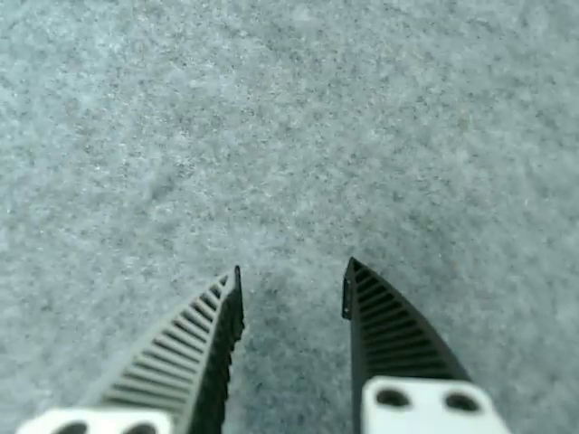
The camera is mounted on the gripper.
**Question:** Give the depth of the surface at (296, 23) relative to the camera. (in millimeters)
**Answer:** 183 millimeters.

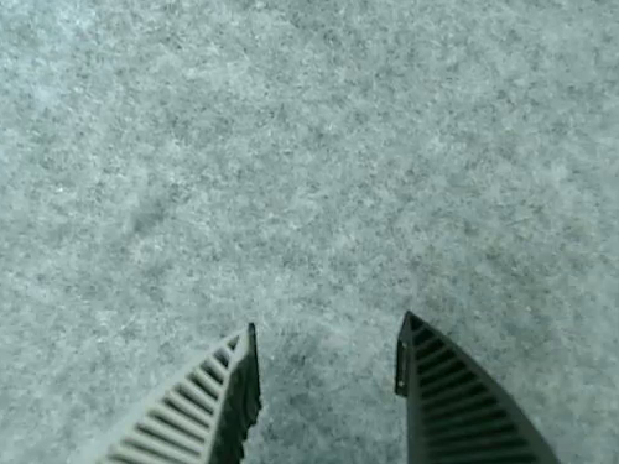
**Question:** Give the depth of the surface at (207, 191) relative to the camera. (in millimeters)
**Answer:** 175 millimeters.

